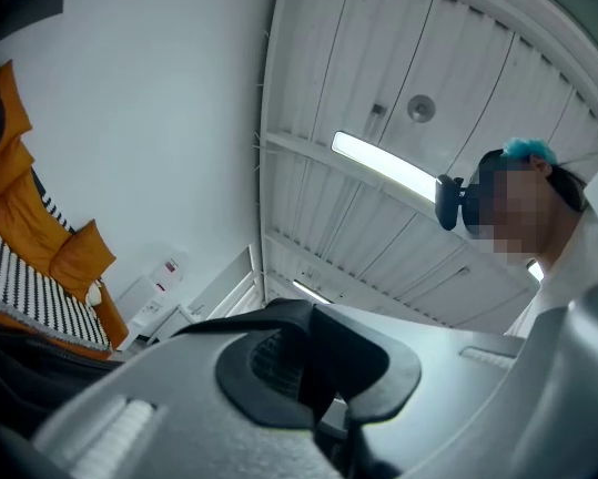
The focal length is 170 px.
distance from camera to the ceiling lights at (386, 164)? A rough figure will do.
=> ~1.2 meters
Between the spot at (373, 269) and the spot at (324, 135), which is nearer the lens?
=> The spot at (324, 135)
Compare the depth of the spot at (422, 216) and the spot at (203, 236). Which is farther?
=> The spot at (203, 236)
